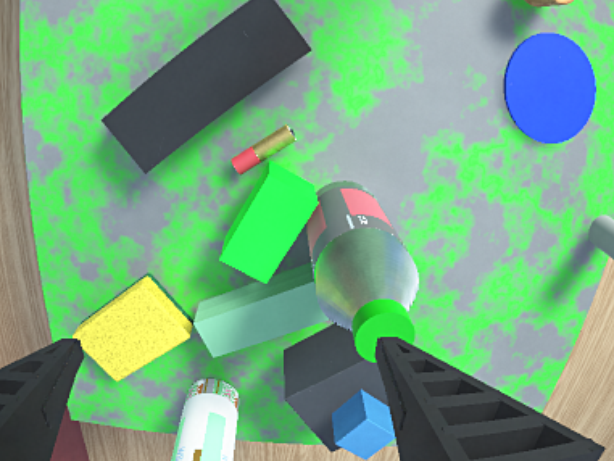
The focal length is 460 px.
(1) Tell me: the block at column 268, row 223 or the bottle at column 361, row 266, which is nearer the camera? Return JSON.
Solution: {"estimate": "bottle"}
(2) Tell me the distance between the camera and the box at column 327, row 379. (Unit: centimeters) No need to be exact. Return JSON.
Solution: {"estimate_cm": 35}
(3) What depth would a depth sensor at the camera report for the cube at column 363, row 426 (centimeters)? No need to be exact. Return JSON.
Solution: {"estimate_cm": 33}
(4) Camera-to-battery at column 263, row 149 range (centimeters)? No need to be exact. Return JSON.
Solution: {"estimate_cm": 34}
